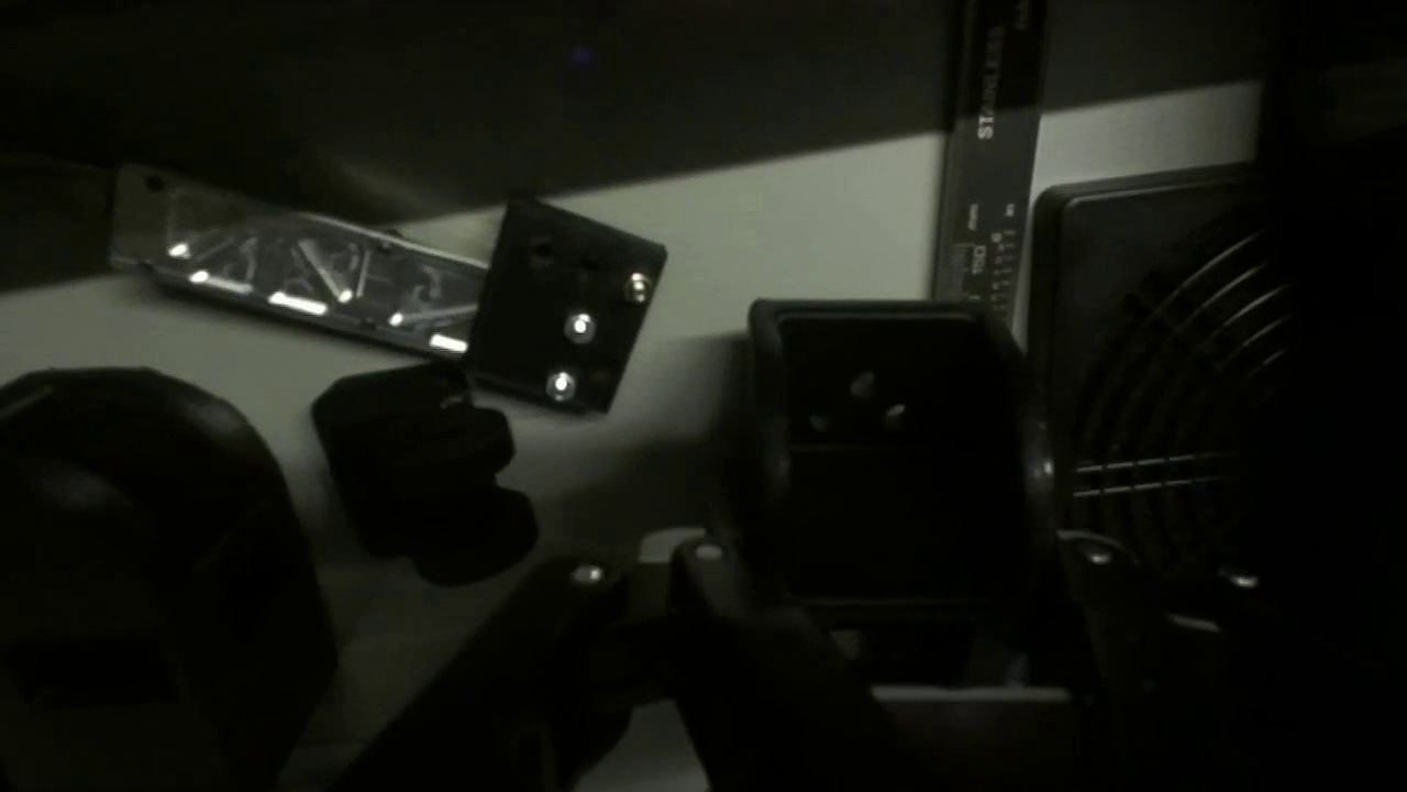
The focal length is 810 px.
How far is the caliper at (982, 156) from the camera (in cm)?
15.5
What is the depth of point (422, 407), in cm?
16.1
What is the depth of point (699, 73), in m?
0.148
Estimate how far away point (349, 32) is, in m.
0.143
